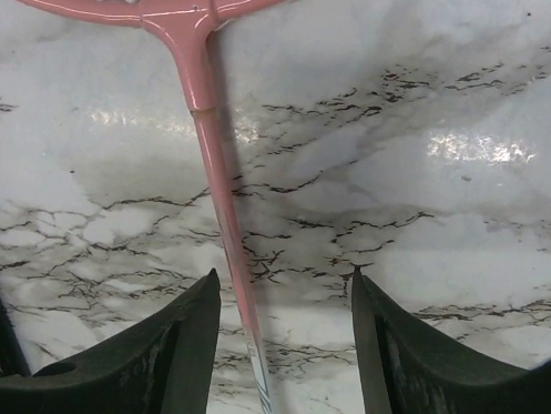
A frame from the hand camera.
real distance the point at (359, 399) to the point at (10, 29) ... 21 centimeters
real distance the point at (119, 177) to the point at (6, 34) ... 6 centimeters
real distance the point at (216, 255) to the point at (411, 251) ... 8 centimeters
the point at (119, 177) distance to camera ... 16 centimeters
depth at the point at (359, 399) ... 21 centimeters
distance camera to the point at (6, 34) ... 14 centimeters
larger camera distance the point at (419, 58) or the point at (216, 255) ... The point at (216, 255)
